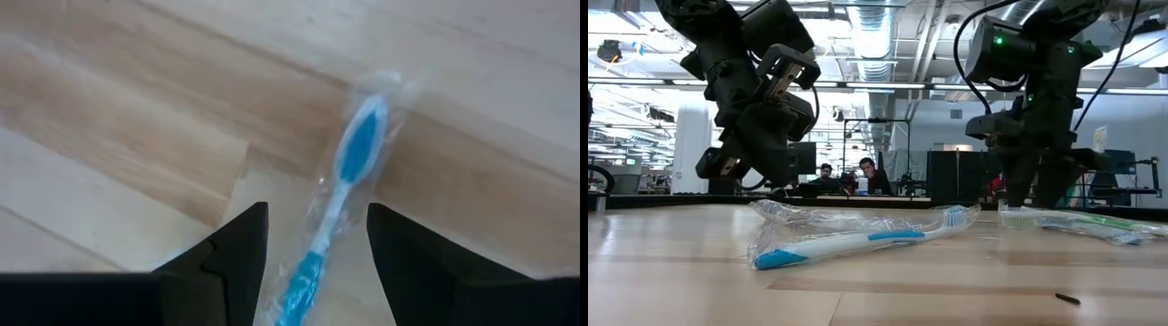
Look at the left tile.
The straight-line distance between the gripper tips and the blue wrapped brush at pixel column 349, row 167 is 21 mm.
